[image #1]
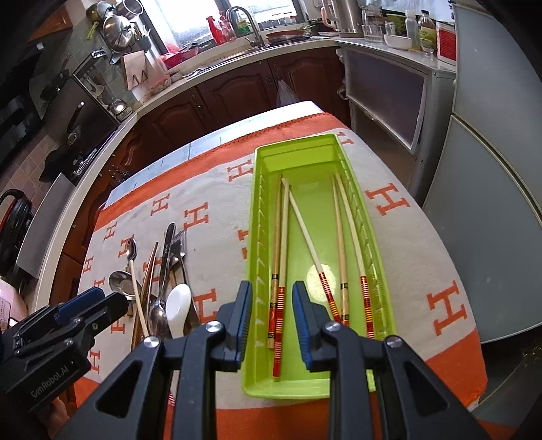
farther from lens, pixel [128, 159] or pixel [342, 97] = pixel [342, 97]
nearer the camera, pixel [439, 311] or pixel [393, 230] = pixel [439, 311]
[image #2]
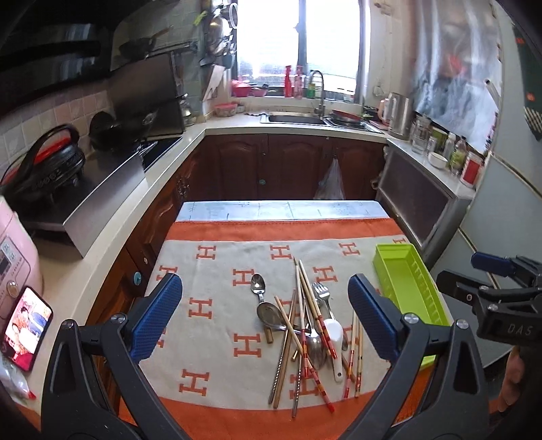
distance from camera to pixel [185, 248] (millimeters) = 476
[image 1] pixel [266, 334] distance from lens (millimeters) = 176
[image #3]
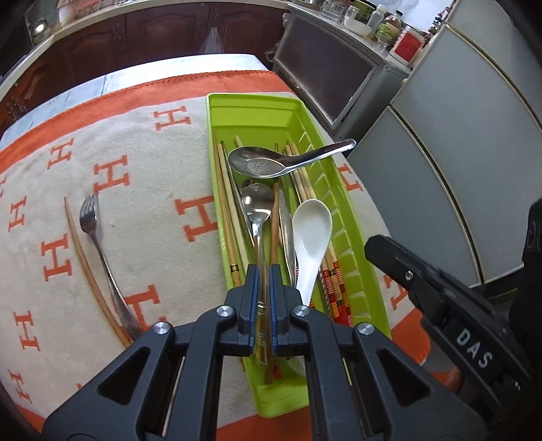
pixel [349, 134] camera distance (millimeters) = 649
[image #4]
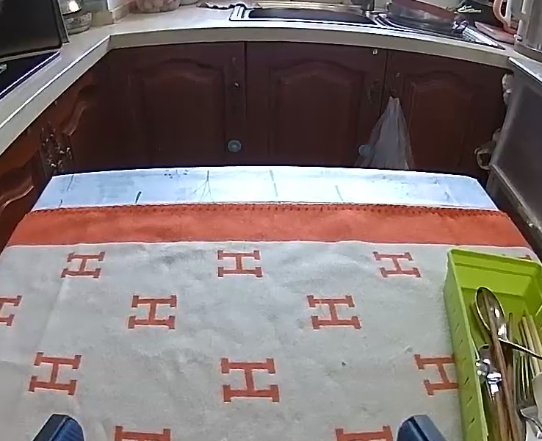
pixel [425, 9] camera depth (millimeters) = 1197
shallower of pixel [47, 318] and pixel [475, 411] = pixel [475, 411]
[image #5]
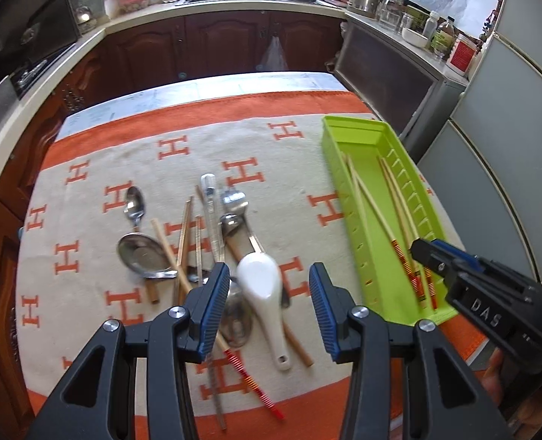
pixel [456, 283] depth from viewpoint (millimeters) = 89
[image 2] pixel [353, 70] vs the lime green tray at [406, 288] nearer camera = lime green tray at [406, 288]
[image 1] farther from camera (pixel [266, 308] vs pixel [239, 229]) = pixel [239, 229]
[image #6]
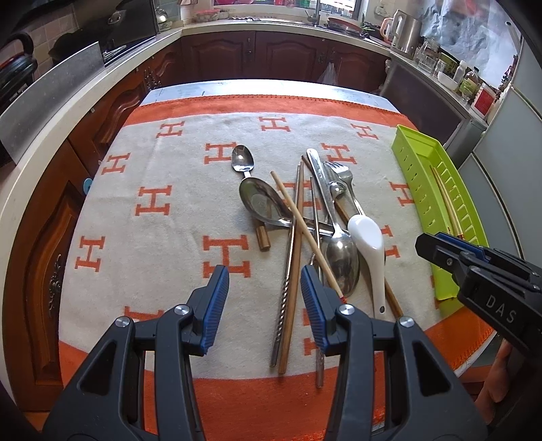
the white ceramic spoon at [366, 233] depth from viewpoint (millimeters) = 197
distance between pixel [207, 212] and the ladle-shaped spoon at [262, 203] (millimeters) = 61
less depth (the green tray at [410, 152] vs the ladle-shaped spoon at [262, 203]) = ladle-shaped spoon
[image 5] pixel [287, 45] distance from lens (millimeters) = 841
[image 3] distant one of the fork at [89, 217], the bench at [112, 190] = bench
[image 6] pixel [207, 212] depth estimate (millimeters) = 222
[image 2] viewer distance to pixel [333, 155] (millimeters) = 1138
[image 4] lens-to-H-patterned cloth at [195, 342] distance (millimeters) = 387
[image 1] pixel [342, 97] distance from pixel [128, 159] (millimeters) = 1119
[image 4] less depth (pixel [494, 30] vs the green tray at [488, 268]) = green tray at [488, 268]
